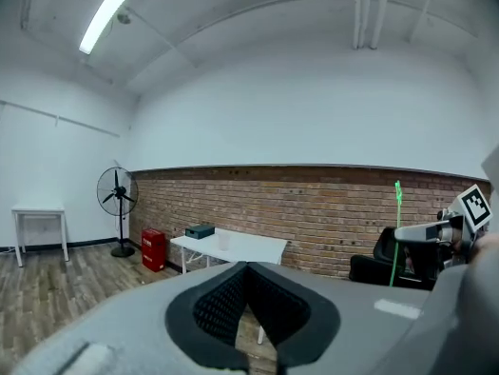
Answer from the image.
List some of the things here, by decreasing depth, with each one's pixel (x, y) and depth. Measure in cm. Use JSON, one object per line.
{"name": "black pedestal fan", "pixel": [117, 189], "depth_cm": 188.1}
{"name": "red box", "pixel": [153, 246], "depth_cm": 169.3}
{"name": "green box", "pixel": [200, 231], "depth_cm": 112.9}
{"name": "white cup", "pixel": [223, 239], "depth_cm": 93.5}

